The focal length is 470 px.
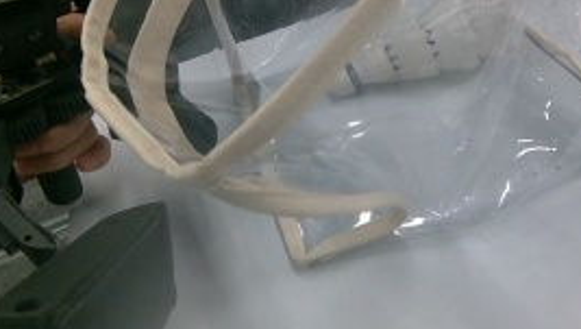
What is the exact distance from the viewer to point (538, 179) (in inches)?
10.74

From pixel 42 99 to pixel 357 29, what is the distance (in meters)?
0.189

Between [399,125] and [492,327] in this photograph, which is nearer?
[492,327]

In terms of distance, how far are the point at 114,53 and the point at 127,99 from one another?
0.029 meters

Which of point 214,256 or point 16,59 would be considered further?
point 214,256

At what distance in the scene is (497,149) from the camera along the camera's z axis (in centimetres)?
29.8

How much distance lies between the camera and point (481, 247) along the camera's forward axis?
252 mm

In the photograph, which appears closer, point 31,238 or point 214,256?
point 31,238

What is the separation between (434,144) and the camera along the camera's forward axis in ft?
1.036

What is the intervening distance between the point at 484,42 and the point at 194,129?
0.759ft

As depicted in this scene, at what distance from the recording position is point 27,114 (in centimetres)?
25.7

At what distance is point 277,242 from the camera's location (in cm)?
29.3

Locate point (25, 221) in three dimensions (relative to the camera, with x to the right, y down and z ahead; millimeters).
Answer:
(-113, 25, 215)

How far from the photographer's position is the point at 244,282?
0.279 metres

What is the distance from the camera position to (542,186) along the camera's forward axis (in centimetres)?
26.9

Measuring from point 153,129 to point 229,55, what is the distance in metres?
0.178

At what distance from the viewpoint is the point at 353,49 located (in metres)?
0.147

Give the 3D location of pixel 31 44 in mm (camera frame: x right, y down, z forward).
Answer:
(-125, -58, 248)

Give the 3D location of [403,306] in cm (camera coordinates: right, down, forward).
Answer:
(6.0, 7.5, 24.1)

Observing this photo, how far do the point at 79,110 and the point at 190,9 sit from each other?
8.4 centimetres

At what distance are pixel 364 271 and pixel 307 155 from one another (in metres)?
0.101

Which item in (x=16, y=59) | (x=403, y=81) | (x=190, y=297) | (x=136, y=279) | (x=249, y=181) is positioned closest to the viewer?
(x=136, y=279)

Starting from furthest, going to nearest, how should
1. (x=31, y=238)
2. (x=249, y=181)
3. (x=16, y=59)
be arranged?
1. (x=16, y=59)
2. (x=31, y=238)
3. (x=249, y=181)
